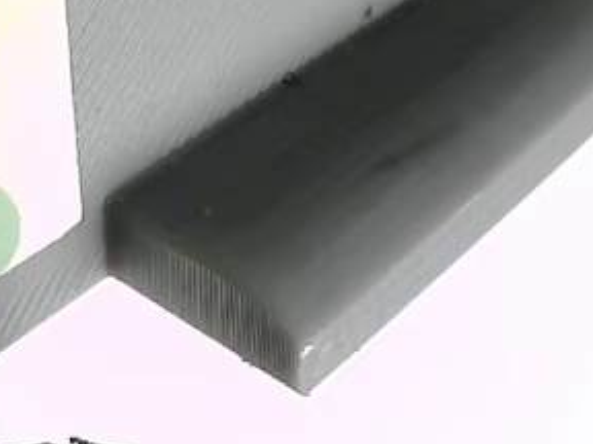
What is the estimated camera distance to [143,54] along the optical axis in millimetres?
111

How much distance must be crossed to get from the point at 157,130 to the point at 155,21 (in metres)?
0.010

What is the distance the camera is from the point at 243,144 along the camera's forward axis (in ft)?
0.400

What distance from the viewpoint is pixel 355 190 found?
119 millimetres

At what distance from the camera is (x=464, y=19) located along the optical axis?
141 mm

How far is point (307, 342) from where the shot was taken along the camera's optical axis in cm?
10.8

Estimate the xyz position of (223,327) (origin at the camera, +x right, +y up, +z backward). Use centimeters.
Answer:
(-0.6, -0.8, -11.3)

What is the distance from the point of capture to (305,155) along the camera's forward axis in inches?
4.80

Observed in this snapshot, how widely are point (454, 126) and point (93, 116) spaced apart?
35 mm

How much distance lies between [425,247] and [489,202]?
0.034 ft

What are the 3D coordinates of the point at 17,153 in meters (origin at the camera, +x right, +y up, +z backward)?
(-0.020, 0.005, -0.102)

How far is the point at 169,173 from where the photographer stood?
118 mm

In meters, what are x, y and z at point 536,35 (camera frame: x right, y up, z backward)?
(0.024, 0.019, -0.141)

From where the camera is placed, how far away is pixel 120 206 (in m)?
0.116

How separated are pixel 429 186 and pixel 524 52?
2.4cm

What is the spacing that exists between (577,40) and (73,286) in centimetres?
5.8

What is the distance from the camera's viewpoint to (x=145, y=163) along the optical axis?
11.7cm

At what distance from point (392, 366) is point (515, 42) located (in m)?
0.179
